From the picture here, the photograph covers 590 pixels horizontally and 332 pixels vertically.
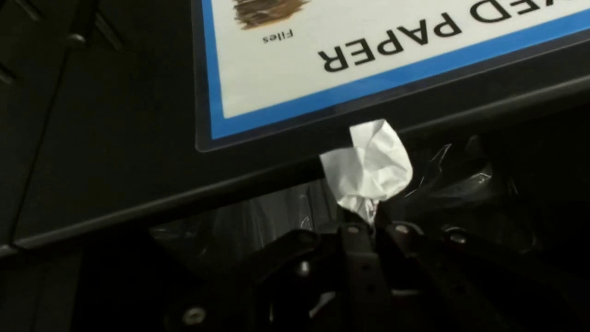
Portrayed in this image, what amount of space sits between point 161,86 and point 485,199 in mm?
465

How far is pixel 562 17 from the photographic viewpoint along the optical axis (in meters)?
0.16

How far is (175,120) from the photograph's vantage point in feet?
0.57

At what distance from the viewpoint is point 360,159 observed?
5.41 inches

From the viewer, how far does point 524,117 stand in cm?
14.6

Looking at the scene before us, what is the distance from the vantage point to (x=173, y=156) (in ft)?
0.53

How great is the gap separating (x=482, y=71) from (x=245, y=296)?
0.447ft

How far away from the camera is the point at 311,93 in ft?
0.54

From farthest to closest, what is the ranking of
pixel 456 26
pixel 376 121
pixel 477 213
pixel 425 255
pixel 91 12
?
pixel 477 213, pixel 91 12, pixel 456 26, pixel 376 121, pixel 425 255

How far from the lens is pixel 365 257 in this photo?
100mm

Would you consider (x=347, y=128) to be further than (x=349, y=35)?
No

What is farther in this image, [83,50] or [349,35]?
[83,50]

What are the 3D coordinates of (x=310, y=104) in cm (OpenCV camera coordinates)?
(0.7, -3.0, 16.0)

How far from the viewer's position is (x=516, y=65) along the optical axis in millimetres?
147

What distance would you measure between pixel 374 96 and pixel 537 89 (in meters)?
0.07

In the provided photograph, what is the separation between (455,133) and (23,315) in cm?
21.3

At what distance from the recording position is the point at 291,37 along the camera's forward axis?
18.9cm

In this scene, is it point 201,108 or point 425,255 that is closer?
point 425,255

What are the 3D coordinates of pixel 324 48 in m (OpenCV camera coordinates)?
(0.015, -0.063, 0.178)

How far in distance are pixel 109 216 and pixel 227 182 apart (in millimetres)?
56

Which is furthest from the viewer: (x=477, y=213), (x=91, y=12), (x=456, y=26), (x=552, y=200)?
(x=477, y=213)

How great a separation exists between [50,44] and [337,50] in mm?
214

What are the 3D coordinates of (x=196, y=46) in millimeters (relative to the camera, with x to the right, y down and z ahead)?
(-61, -74, 205)
